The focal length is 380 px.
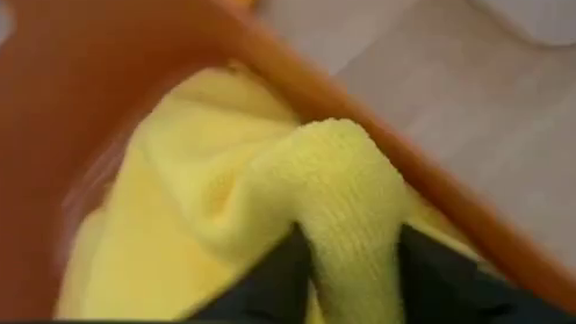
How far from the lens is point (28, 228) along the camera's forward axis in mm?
213

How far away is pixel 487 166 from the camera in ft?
0.596

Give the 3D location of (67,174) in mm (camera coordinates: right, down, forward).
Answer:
(-125, 8, 222)

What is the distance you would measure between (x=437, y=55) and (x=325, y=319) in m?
0.159

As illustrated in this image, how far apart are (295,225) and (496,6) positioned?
0.175 metres

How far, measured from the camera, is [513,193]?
0.579ft

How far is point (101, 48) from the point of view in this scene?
188 millimetres

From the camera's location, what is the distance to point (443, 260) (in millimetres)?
73

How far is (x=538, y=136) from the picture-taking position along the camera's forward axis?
0.586 feet

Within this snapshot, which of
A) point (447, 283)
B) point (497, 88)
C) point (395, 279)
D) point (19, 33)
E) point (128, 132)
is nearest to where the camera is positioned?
point (447, 283)

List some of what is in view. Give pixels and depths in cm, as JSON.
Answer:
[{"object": "yellow towel", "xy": [345, 185], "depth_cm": 8.9}]

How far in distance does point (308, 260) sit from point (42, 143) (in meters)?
0.181

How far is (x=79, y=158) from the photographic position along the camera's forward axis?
22.2cm

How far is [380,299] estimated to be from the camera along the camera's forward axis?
0.088 meters

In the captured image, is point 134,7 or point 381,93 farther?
point 381,93

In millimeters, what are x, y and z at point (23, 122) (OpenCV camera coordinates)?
(-128, -19, 192)

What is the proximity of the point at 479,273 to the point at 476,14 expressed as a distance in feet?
0.577

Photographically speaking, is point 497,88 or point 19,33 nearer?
point 19,33
